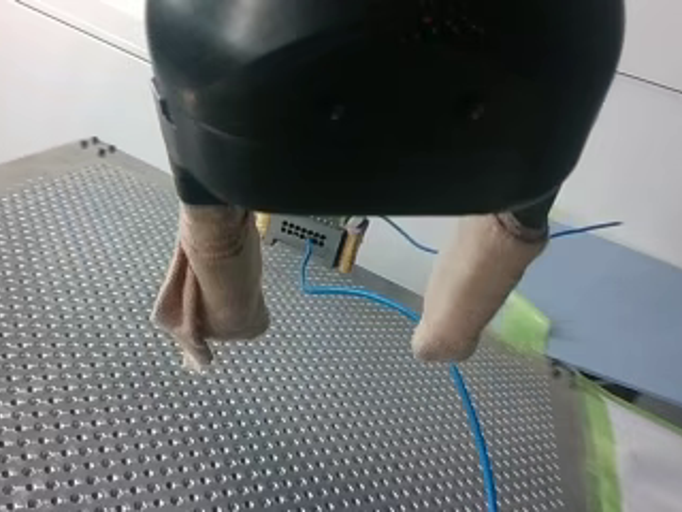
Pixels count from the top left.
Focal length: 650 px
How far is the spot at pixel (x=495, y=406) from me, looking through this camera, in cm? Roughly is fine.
79 cm
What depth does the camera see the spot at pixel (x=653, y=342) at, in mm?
1077 mm
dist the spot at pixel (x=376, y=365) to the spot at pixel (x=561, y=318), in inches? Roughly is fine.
17 in
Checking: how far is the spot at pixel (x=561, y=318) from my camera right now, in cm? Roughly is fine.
107 cm
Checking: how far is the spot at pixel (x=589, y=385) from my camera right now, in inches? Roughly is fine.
38 in
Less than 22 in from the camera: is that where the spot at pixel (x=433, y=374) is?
nope
